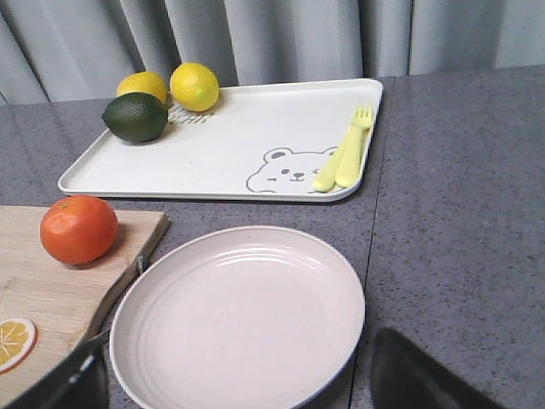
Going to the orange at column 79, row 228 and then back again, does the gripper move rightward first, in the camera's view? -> No.
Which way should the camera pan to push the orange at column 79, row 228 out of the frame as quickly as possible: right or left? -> Right.
